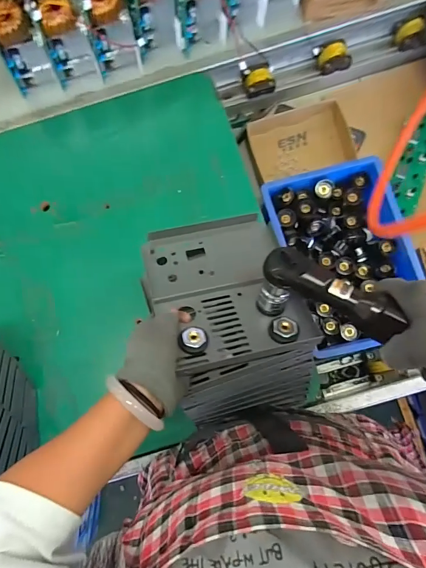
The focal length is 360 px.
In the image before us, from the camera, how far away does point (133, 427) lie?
29.0 centimetres

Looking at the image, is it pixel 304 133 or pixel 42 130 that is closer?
pixel 42 130

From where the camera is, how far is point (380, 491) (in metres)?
0.22

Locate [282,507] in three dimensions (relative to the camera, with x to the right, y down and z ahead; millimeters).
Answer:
(39, 127, 196)

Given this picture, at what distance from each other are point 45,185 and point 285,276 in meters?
0.48

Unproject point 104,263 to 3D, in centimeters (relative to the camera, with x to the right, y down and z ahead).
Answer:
(-18.1, -3.1, 58.0)

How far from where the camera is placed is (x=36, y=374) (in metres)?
0.52

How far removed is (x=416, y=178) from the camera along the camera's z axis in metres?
0.69

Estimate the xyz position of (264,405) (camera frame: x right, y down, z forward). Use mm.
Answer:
(64, 155, 448)

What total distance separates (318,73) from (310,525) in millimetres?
759

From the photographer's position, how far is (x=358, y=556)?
0.637ft

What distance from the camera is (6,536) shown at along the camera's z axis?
0.23 metres

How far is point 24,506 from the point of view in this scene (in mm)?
243

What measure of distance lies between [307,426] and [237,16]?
0.69 m

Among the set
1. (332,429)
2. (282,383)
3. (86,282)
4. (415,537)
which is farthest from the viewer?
(86,282)

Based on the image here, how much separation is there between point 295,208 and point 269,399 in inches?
13.71

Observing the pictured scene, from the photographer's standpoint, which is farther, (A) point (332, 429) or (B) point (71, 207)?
(B) point (71, 207)

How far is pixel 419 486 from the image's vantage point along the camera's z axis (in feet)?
0.76

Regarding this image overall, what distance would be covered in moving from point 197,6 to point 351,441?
704 millimetres

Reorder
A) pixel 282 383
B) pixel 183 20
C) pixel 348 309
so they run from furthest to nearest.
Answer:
1. pixel 183 20
2. pixel 282 383
3. pixel 348 309

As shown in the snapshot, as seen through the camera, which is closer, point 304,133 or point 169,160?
point 169,160

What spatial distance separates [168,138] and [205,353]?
44.7 cm

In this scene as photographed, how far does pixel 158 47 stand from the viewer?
675 millimetres
